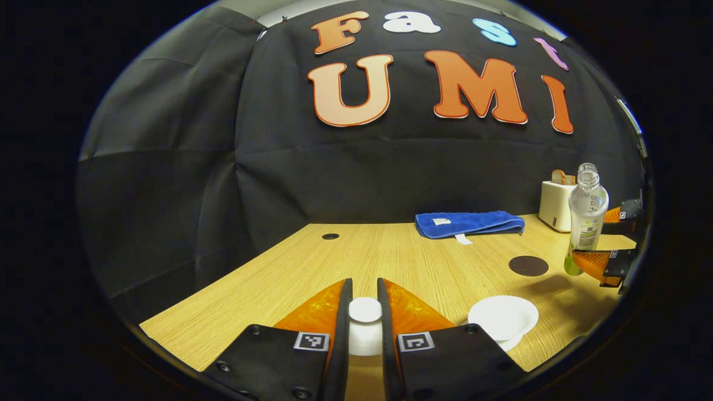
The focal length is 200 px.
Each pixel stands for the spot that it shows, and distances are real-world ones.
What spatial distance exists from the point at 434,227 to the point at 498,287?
33.2 centimetres

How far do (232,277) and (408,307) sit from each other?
0.379 meters

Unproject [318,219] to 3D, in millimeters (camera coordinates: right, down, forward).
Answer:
(-153, 87, 761)

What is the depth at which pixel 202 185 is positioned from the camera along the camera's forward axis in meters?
0.465

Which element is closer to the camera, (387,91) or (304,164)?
(387,91)

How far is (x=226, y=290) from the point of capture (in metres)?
0.264

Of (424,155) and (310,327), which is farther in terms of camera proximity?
(424,155)

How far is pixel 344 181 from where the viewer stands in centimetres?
68.4

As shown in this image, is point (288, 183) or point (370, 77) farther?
point (288, 183)

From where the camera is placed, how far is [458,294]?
252 millimetres

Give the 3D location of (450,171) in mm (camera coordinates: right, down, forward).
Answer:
(310, -107, 577)

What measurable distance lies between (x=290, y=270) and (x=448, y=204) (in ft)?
1.785

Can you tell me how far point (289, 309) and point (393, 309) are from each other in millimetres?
223

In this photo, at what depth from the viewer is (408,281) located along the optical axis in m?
0.325

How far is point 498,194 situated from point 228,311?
31.91 inches

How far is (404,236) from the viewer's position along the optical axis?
57.1 centimetres

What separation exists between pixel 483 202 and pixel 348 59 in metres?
0.759

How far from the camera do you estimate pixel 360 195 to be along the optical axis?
692 millimetres

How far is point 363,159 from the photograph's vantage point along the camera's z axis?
643mm

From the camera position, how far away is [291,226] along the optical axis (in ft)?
2.459

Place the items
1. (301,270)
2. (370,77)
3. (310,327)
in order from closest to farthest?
(310,327) < (301,270) < (370,77)

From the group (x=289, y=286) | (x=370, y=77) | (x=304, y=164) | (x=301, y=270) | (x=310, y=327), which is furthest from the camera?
(x=304, y=164)

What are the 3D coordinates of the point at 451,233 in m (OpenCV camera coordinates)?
(0.281, 0.112, 0.518)
